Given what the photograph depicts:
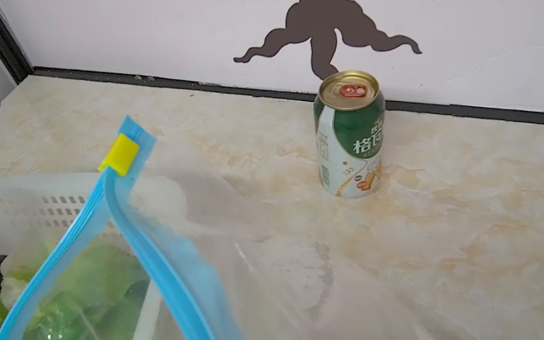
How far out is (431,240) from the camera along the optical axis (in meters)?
0.412

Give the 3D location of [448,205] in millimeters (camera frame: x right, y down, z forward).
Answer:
(174, 34, 435)

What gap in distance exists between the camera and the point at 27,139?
614 mm

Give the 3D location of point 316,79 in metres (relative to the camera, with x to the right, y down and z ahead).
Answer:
(0.058, -0.118, 0.602)

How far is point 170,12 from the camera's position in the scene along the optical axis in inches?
23.98

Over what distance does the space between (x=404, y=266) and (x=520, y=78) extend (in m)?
0.273

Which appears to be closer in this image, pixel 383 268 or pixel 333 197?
pixel 383 268

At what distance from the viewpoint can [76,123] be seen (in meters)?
0.624

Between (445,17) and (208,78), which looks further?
(208,78)

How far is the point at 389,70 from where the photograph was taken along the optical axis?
0.562m

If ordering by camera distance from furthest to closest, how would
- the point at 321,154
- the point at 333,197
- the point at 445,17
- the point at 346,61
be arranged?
the point at 346,61 > the point at 445,17 > the point at 333,197 > the point at 321,154

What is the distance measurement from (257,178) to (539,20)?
0.339 m

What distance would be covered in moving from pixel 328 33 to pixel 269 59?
92mm

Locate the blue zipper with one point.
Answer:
(168, 273)

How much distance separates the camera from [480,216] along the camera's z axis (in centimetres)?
42.2

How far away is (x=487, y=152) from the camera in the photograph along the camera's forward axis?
0.473 metres

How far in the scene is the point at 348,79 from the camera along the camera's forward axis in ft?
1.331

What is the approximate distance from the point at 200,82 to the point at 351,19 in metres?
0.255
